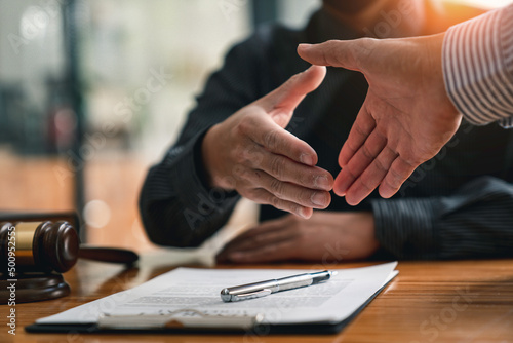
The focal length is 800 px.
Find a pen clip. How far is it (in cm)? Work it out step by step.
Location: (250, 295)
Opposite edges: (231, 298), (272, 291)
Apparent size = √((272 − 231)² + (298 − 291)²) = 42 px
Real size ≈ 3.7 cm
Depth = focal length × real size ÷ apparent size = 800 × 3.7 ÷ 42 = 70.5 cm
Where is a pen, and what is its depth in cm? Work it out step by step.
Location: (273, 286)
Opposite edges: (221, 297), (336, 273)
Apparent size = √((336 − 221)² + (297 − 273)²) = 117 px
Real size ≈ 10.7 cm
Depth = focal length × real size ÷ apparent size = 800 × 10.7 ÷ 117 = 73.2 cm
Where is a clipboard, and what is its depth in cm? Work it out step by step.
Location: (197, 322)
Opposite edges: (25, 329), (394, 276)
Apparent size = √((394 − 25)² + (329 − 276)²) = 373 px
Real size ≈ 29.5 cm
Depth = focal length × real size ÷ apparent size = 800 × 29.5 ÷ 373 = 63.3 cm
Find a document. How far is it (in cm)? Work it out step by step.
Location: (211, 305)
Opposite edges: (36, 324), (396, 274)
Apparent size = √((396 − 36)² + (324 − 274)²) = 363 px
Real size ≈ 32.6 cm
Depth = focal length × real size ÷ apparent size = 800 × 32.6 ÷ 363 = 71.8 cm
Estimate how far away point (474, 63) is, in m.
0.684
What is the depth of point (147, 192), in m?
1.092
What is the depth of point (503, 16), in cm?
67.9
